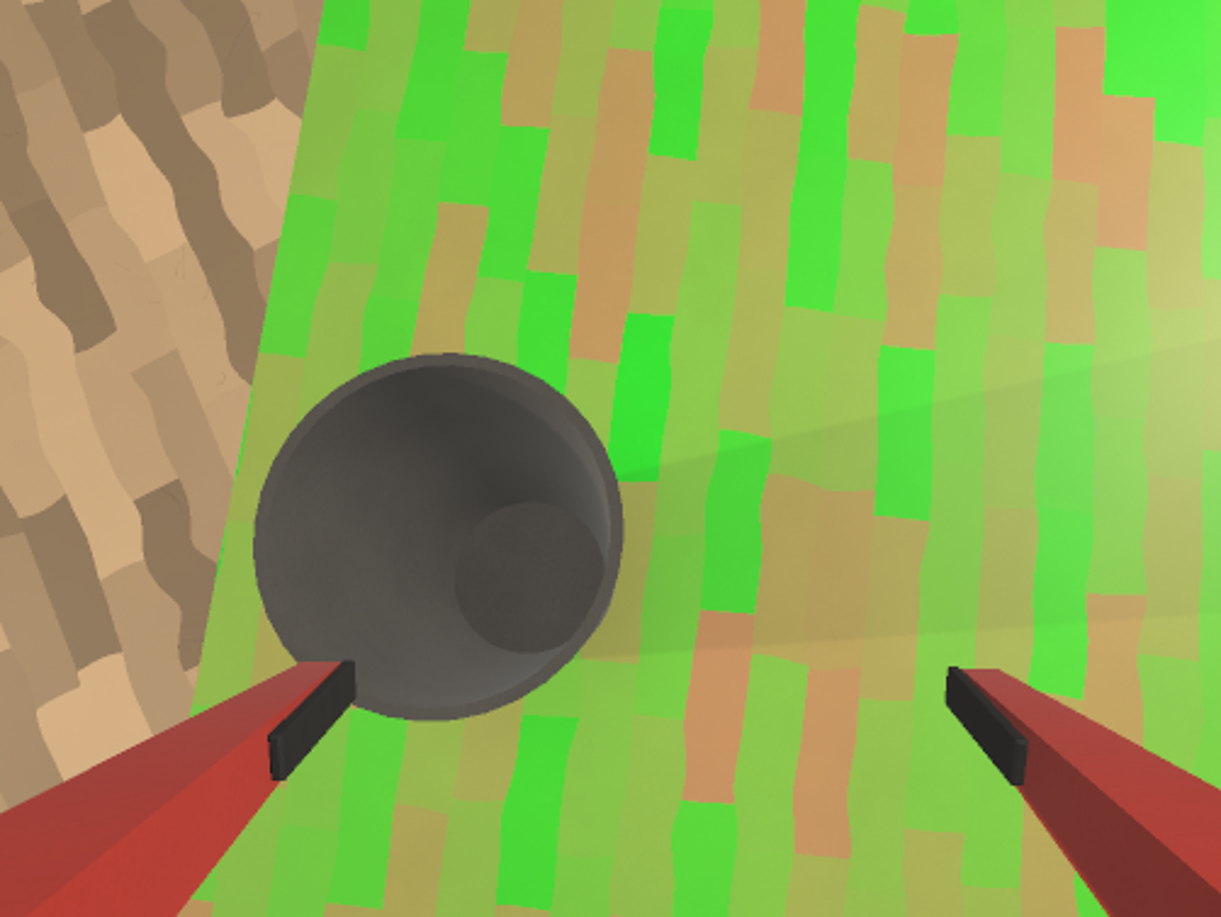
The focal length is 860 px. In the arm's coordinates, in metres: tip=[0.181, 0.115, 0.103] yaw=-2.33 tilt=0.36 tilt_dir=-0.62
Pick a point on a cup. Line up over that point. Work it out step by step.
Cup: at (439, 536)
Going straight down, the gripper lands at: (676, 671)
Offset right in the image ≈ -0.077 m
Offset up in the image ≈ 0.043 m
Image right, in the arm's axes = (cos(yaw), sin(yaw)) = (cos(-2.33), sin(-2.33)) = (-0.688, -0.725)
Image up, in the arm's axes = (-sin(yaw), cos(yaw)) = (0.725, -0.688)
Move = offset right × image right + offset up × image up = -0.077 × (-0.688, -0.725) + 0.043 × (0.725, -0.688) = (0.084, 0.026) m
Goal = tip + move = (0.181, 0.115) + (0.084, 0.026) = (0.265, 0.141) m
Length of the move = √(0.084² + 0.026²) = 0.088 m
Already lined up (within 0.02 m)? 0.088 ≥ 0.02, so no
